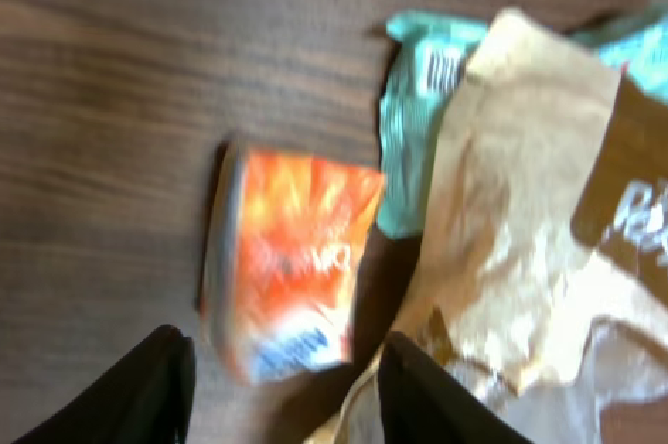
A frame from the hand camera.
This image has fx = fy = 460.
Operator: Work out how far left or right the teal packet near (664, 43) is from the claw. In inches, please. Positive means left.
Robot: -5.1
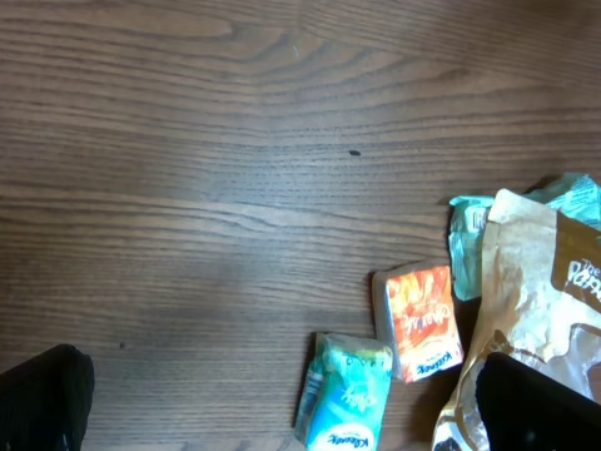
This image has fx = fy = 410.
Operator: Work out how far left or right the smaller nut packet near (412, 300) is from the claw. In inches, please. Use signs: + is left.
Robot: -3.5
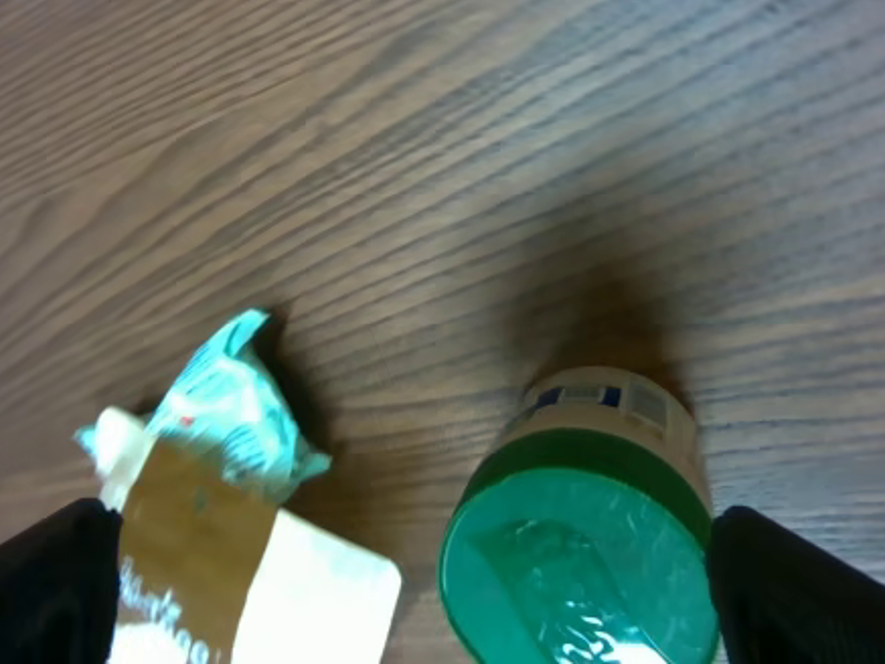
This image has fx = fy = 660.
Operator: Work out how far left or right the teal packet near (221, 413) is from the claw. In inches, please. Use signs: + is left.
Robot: 3.0
